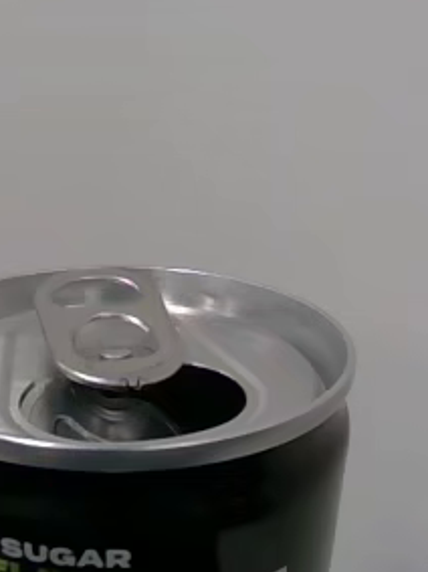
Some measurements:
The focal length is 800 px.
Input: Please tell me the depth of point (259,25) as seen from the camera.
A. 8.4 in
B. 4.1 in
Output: A
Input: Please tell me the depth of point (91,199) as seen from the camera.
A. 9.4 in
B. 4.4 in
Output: A
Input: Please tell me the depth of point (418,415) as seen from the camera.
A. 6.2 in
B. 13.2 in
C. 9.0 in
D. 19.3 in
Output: C
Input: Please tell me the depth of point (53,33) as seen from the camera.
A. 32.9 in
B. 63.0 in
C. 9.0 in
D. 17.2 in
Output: C
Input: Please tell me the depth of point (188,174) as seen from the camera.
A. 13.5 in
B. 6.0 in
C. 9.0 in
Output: C
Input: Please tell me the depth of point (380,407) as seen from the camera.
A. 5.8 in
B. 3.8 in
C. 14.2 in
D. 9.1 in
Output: D
